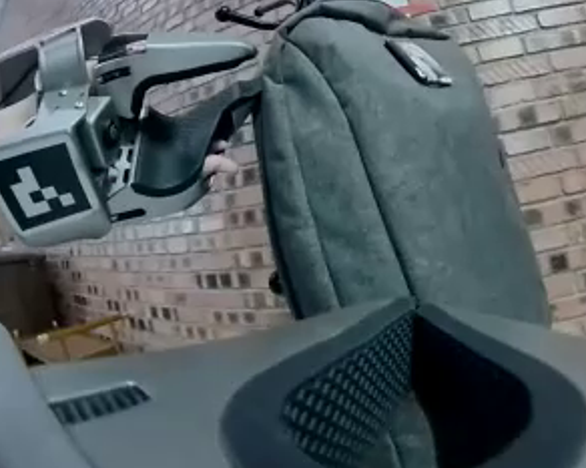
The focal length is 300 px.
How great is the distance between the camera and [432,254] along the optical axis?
17.3 centimetres

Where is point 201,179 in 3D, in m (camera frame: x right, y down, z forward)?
(-0.059, -0.033, 0.205)

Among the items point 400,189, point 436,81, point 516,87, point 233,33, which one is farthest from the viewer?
point 233,33

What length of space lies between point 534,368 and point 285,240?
154mm

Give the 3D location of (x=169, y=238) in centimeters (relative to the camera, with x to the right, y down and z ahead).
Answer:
(-44.3, 2.4, 116.7)

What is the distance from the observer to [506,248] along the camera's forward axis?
0.19 metres

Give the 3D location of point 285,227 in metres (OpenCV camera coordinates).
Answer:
(-0.004, -0.004, 0.195)

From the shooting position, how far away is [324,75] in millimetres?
187

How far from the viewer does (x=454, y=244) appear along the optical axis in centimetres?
17.6

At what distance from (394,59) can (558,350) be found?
236 millimetres

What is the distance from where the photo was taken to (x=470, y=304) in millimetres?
175

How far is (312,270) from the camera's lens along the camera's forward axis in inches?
7.42

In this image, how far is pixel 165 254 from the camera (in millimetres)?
1190

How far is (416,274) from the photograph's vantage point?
0.561ft

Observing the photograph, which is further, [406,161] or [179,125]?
[179,125]

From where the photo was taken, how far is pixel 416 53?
8.66 inches

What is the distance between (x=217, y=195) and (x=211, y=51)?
83.7 cm

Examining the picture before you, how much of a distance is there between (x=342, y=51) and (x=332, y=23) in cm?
4.2

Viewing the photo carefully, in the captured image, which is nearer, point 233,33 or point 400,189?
point 400,189

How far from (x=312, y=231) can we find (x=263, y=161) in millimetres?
57

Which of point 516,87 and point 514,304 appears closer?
point 514,304

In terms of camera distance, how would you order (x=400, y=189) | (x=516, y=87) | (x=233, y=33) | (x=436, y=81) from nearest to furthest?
(x=400, y=189) < (x=436, y=81) < (x=516, y=87) < (x=233, y=33)

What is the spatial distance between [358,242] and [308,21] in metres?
0.17
